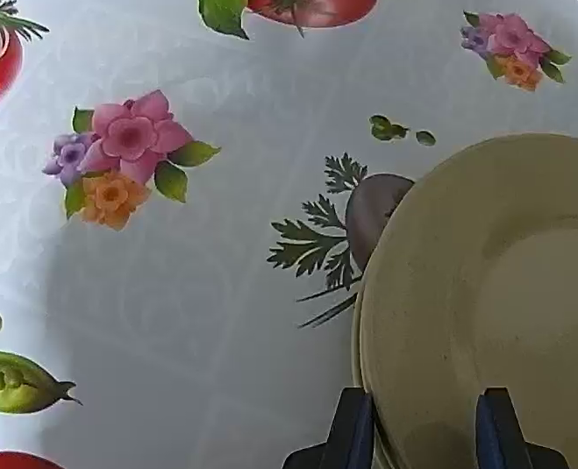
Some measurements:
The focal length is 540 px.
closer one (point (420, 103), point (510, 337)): point (510, 337)
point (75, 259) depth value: 163 millimeters
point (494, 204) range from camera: 153 millimeters
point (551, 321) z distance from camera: 143 millimeters
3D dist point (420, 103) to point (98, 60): 132 millimeters
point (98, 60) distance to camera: 201 millimeters
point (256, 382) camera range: 151 millimeters
